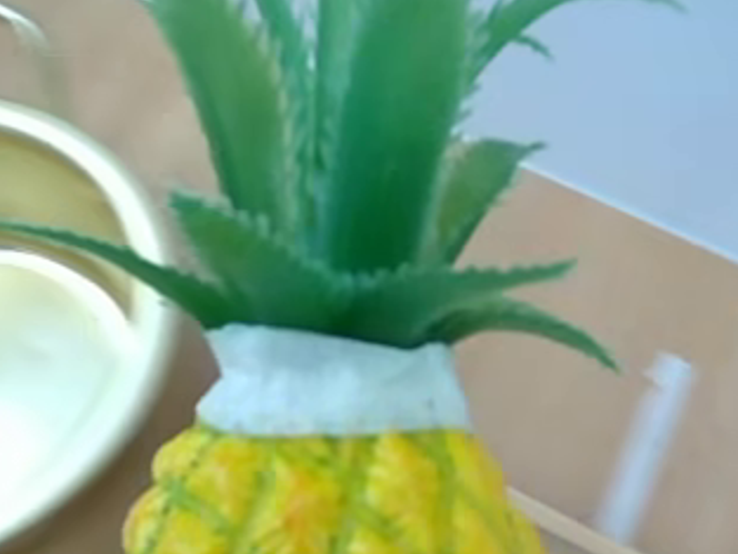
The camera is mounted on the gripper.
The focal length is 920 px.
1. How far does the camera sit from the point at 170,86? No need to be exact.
0.42 m
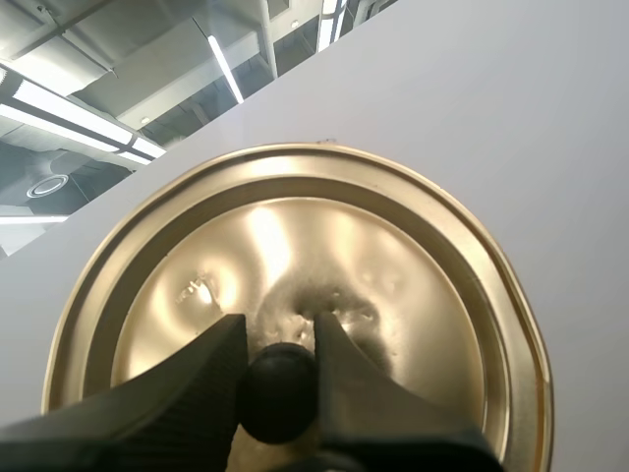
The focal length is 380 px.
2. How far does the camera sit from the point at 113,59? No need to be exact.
1.66 m
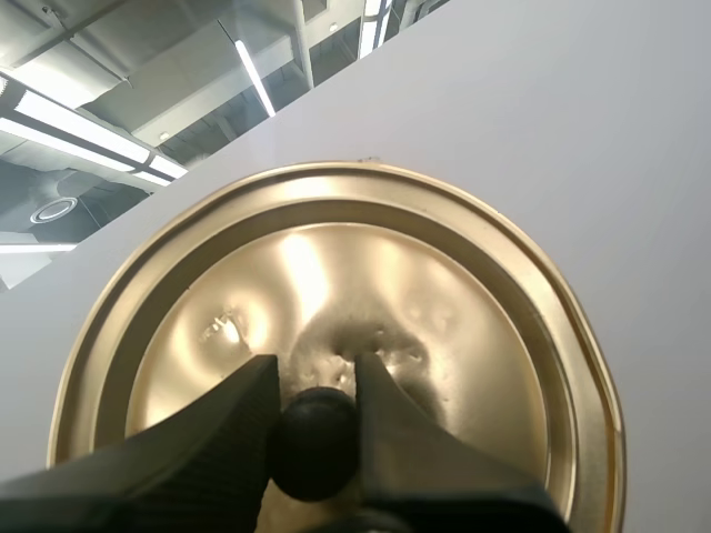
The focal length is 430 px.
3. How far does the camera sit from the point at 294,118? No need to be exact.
0.37 m
